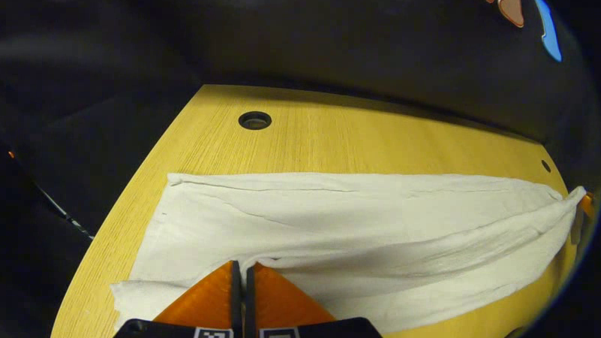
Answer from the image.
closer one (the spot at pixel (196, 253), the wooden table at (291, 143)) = The spot at pixel (196, 253).
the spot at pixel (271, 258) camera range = 7.7 inches.
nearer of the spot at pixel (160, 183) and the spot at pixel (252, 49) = The spot at pixel (160, 183).
